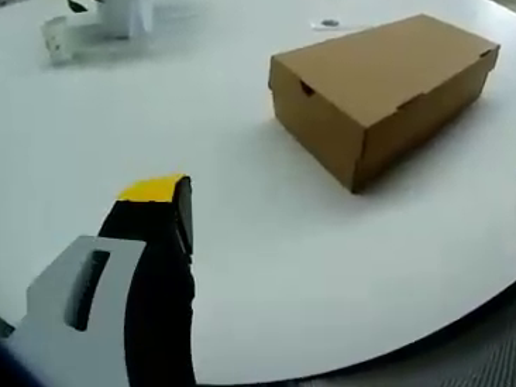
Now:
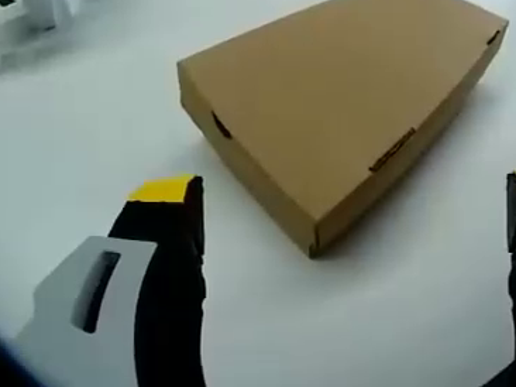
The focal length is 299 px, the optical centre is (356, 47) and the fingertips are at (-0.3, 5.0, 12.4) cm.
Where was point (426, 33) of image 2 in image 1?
[435, 48]
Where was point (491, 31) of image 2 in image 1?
[483, 49]
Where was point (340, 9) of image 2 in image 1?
[377, 33]
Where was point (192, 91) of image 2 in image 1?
[283, 72]
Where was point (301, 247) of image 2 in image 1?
[343, 184]
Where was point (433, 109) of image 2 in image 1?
[437, 85]
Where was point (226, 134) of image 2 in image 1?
[309, 93]
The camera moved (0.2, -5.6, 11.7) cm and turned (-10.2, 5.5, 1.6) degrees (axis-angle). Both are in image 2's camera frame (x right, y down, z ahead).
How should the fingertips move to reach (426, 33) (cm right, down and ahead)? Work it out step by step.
Same point in image 1: (435, 48)
Lens distortion: small
Without the rotation = (435, 48) rotated by (10.2, -5.5, -1.6) degrees = (405, -7)
Disparity in y = -7 - 33 = -40 px
Pixels from centre = -7 - 47 = -54 px
Depth = (focal length · move down - pixels from centre · move ahead) / disparity = (299 · (-5.6) - (-54) · 11.7) / (-40) = (-1674.4 - (-631.8)) / (-40) = -1042.6 / (-40) = 26.1 cm
Right of the camera = (x - centre x) · depth / focal length = (426 - 356) · 26.1 / 299 = 6.1 cm
Down from the camera = (y - centre y) · depth / focal length = (33 - 47) · 26.1 / 299 = -1.2 cm
Offset = (right, down, depth) - fingertips = (6.1, -1.2, 26.1) - (-0.3, 5.0, 12.4) = (6.4, -6.2, 13.7) cm
Between the fingers? no
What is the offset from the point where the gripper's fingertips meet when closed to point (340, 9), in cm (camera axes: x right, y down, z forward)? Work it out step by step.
Same point in image 1: (377, 33)
Lens distortion: small
Without the rotation = (377, 33) rotated by (10.2, -5.5, -1.6) degrees = (347, -22)
Disparity in y = -22 - 9 = -31 px
Pixels from centre = -22 - 47 = -69 px
Depth = (focal length · move down - pixels from centre · move ahead) / disparity = (299 · (-5.6) - (-69) · 11.7) / (-31) = (-1674.4 - (-807.3)) / (-31) = -867.1 / (-31) = 28.0 cm
Right of the camera = (x - centre x) · depth / focal length = (340 - 356) · 28.0 / 299 = -1.5 cm
Down from the camera = (y - centre y) · depth / focal length = (9 - 47) · 28.0 / 299 = -3.6 cm
Offset = (right, down, depth) - fingertips = (-1.5, -3.6, 28.0) - (-0.3, 5.0, 12.4) = (-1.2, -8.6, 15.6) cm
Between the fingers? no
